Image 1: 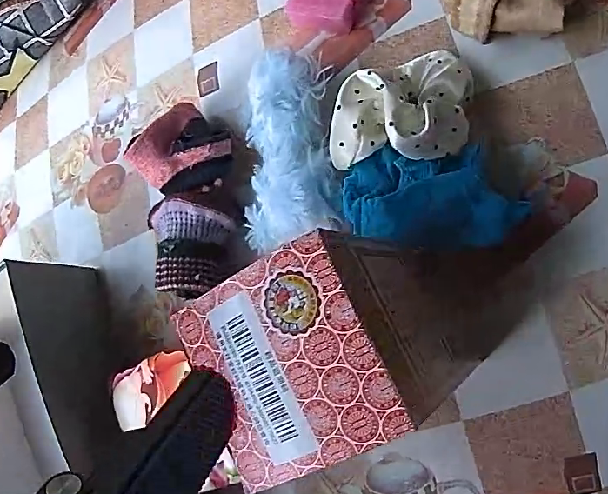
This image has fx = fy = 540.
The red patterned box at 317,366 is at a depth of 18.1 cm.
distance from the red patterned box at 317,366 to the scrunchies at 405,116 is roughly 14.3 cm
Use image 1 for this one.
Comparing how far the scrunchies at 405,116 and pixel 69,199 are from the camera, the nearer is the scrunchies at 405,116.
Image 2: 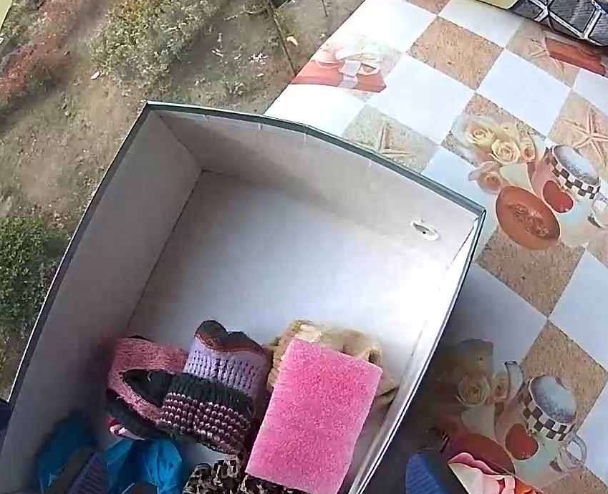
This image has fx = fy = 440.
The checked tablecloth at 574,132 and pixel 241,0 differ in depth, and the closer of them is the checked tablecloth at 574,132.
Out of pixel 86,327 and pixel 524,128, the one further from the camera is pixel 524,128.
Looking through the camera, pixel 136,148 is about 25.4 cm away.
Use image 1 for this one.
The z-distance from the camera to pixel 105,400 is 38.4 cm.
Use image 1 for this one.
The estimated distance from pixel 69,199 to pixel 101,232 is 6.1 cm.
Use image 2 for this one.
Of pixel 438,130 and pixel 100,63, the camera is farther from pixel 100,63.
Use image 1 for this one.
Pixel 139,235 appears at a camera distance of 42.8 cm.
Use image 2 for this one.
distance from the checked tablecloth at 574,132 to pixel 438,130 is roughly 11.8 cm
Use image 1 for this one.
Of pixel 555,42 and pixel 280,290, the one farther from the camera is pixel 555,42.
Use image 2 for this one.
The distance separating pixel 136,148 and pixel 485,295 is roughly 24.5 cm.
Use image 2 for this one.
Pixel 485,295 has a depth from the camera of 28.3 cm.
